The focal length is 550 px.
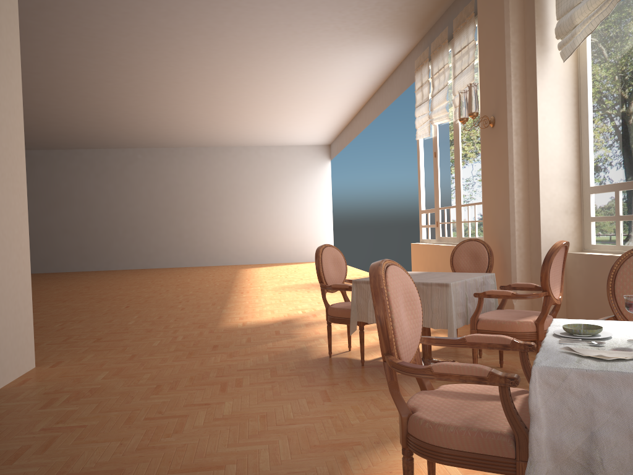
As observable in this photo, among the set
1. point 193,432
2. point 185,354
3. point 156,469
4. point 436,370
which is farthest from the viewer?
point 185,354

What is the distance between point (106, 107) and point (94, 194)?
633 centimetres

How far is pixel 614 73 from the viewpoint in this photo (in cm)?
398

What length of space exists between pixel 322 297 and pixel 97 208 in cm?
1542

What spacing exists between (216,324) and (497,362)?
11.1ft

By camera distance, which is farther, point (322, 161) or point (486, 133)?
point (322, 161)

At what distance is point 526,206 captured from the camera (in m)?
4.56

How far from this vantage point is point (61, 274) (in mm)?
16923

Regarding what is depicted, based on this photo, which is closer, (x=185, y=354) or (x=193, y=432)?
(x=193, y=432)

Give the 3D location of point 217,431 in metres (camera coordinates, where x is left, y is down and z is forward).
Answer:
(0.53, 0.99, 2.91)

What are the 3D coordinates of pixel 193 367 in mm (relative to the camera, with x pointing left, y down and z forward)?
(976, 977, 4337)

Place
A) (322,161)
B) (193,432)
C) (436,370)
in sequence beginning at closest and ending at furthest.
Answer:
1. (436,370)
2. (193,432)
3. (322,161)

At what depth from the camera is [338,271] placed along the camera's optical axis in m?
4.66

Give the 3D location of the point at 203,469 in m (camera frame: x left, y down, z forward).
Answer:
(0.50, 1.00, 2.44)

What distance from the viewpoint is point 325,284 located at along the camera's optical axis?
453 centimetres

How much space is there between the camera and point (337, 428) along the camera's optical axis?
9.49 ft

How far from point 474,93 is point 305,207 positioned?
46.8 feet

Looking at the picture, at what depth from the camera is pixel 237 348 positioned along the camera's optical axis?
500 centimetres

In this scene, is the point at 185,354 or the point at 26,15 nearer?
the point at 185,354

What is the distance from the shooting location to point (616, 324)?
1926 mm

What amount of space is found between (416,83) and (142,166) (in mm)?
12116

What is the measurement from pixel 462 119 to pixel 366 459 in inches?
132

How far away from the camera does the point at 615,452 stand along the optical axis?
4.32 ft
